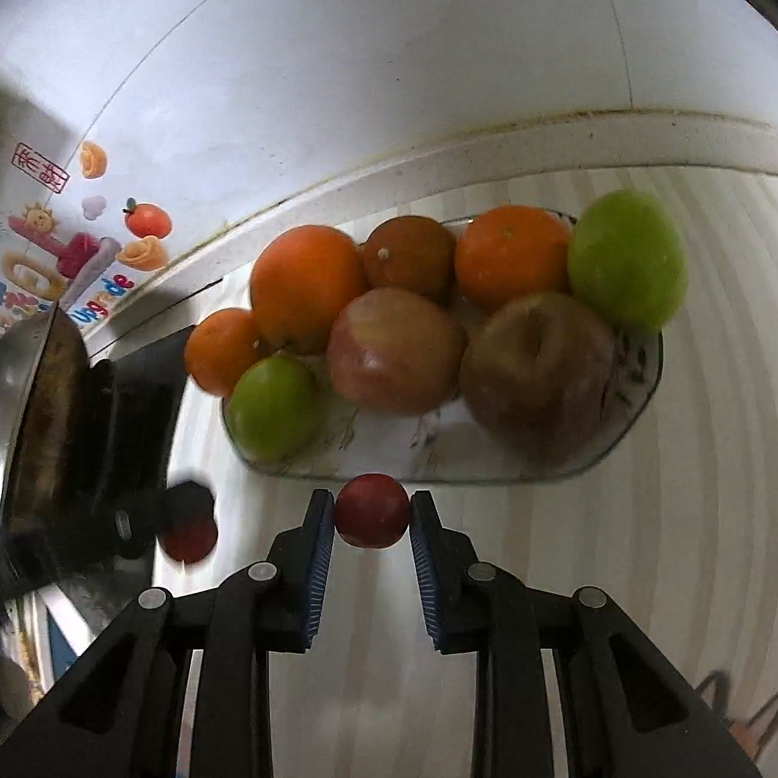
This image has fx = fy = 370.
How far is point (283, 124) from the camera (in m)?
0.213
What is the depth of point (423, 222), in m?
0.180
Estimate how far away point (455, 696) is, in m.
0.144
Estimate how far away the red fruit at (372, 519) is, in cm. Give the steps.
Actual size ≈ 2.6 cm
Endpoints: (372, 473), (372, 549)
Apparent size = 549 − 473 = 76 px
Distance from the camera = focal length × actual size ÷ apparent size = 370 × 2.6 ÷ 76 = 12.7 cm
